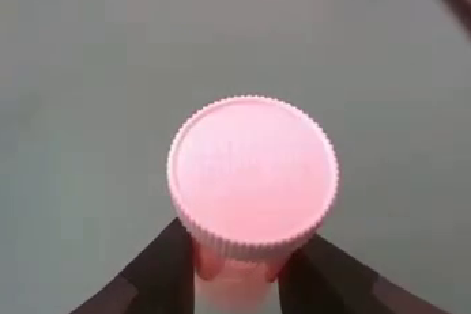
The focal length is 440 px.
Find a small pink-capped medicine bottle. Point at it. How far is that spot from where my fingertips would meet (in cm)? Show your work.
Where the fingertips would meet: pixel (236, 238), depth ≈ 11.0 cm
Small pink-capped medicine bottle: pixel (253, 176), depth ≈ 6.5 cm
Forward = object depth - fingertip depth = 6.5 - 11.0 = -4.5 cm
Right of the fingertips ≈ -0.2 cm
Down from the fingertips ≈ -1.7 cm
Total distance = √(forward² + right² + down²) = √((-4.5)² + (-0.2)² + (-1.7)²) = 4.8 cm
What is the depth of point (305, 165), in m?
0.07
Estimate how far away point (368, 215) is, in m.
0.15
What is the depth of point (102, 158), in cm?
17.3
